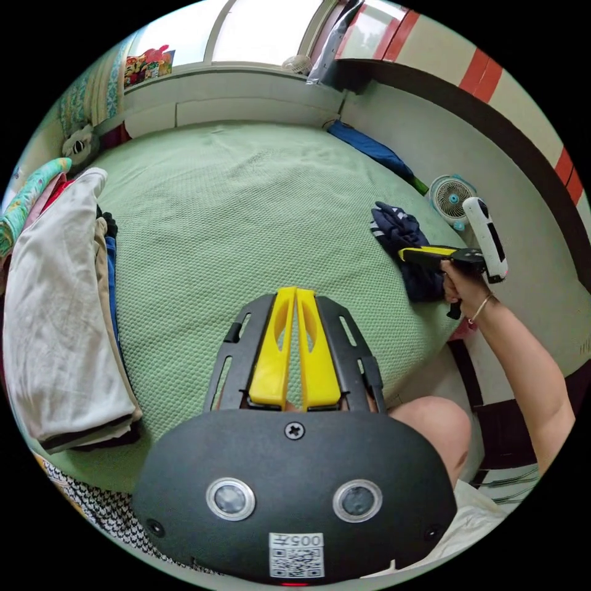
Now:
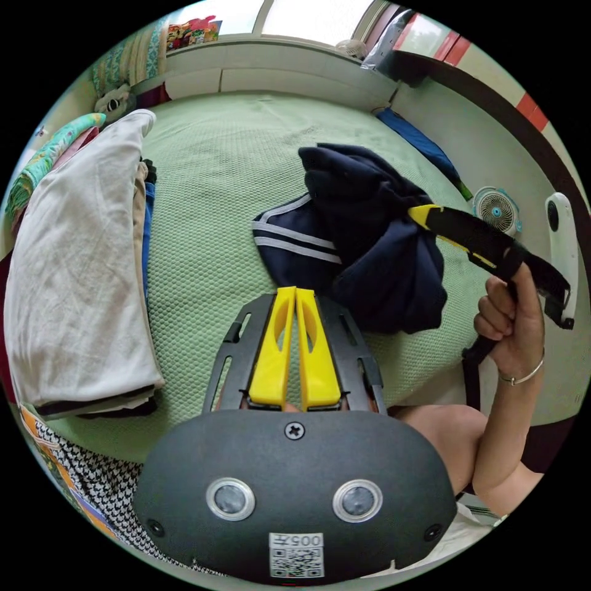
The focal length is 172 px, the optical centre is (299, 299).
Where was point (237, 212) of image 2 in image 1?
[187, 254]
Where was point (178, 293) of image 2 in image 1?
[144, 335]
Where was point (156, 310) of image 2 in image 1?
[128, 351]
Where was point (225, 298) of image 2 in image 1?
[183, 334]
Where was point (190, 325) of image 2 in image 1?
[157, 362]
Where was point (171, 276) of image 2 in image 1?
[136, 320]
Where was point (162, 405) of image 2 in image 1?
[146, 435]
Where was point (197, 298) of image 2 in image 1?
[160, 337]
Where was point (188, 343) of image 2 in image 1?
[157, 377]
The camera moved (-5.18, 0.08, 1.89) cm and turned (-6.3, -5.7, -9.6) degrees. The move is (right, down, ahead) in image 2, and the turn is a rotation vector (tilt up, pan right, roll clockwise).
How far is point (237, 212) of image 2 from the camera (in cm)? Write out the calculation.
Same point in image 1: (187, 254)
Lens distortion: too large to triangulate
Depth by eye: about 23.6 cm
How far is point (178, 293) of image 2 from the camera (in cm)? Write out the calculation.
Same point in image 1: (144, 335)
Lens distortion: too large to triangulate
Depth by eye: about 18.7 cm
